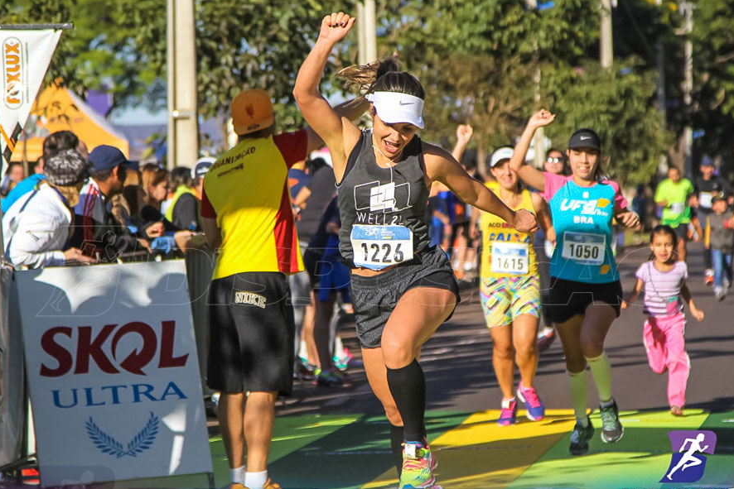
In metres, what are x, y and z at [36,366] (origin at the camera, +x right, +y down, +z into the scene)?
(-1.75, 0.64, 12.66)

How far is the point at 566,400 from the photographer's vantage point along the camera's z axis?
19.3 m

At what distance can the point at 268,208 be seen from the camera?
1245 cm

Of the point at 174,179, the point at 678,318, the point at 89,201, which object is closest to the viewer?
the point at 89,201

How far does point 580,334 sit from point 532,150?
132ft

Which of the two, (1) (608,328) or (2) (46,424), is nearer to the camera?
(2) (46,424)

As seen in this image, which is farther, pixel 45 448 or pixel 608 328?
pixel 608 328

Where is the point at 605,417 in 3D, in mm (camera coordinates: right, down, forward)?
(1518, 1104, 15315)

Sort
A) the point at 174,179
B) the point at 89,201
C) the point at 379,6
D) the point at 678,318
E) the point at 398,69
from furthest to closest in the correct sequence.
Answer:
the point at 379,6 → the point at 174,179 → the point at 678,318 → the point at 89,201 → the point at 398,69

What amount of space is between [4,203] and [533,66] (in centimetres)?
4909

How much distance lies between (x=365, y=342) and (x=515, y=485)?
1810mm

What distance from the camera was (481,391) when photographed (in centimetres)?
2037

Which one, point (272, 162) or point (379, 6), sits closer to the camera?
point (272, 162)

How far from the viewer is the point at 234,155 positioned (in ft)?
41.5

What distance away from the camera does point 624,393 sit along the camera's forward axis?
65.2 ft

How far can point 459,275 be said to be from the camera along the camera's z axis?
1451 inches

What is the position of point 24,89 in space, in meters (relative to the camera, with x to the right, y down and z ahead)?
(-2.09, -0.95, 14.67)

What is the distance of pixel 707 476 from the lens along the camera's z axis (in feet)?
42.5

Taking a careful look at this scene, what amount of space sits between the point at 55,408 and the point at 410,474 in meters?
2.73

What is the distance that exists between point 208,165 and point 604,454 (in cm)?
860

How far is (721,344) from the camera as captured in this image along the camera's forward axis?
83.6 feet

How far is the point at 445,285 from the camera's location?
11.2m

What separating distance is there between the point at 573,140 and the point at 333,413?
392 cm
